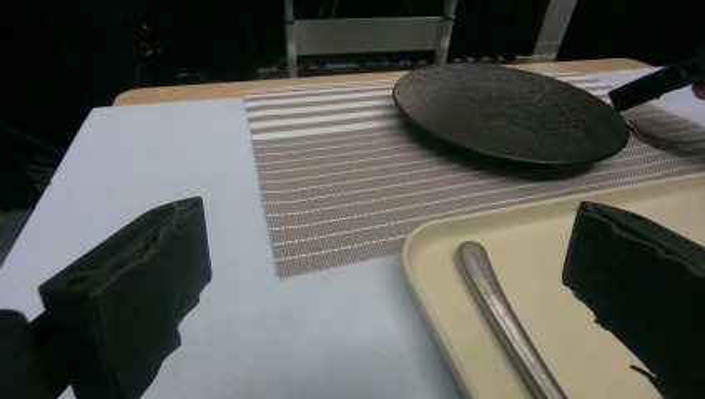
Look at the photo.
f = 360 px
Query: The spot at pixel (x=221, y=57) or the cream tray located at (x=441, y=281): which one is farther away from the camera?
(A) the spot at pixel (x=221, y=57)
(B) the cream tray located at (x=441, y=281)
Result: (A) the spot at pixel (x=221, y=57)
Query: Figure out the depth difference between the spot at pixel (x=366, y=60) and the closer spot at pixel (x=230, y=145)
(A) 51.0 inches
(B) 74.3 inches
Result: (B) 74.3 inches
Query: farther from camera: the spot at pixel (x=551, y=286) or the spot at pixel (x=537, y=59)?
(A) the spot at pixel (x=551, y=286)
(B) the spot at pixel (x=537, y=59)
Result: (B) the spot at pixel (x=537, y=59)
Query: Could you tell me how far apart the spot at pixel (x=366, y=60) and the cream tray located at (x=441, y=281) really are?
(A) 50.3 inches
(B) 86.0 inches
(C) 147.3 inches
(D) 29.4 inches
Result: (B) 86.0 inches
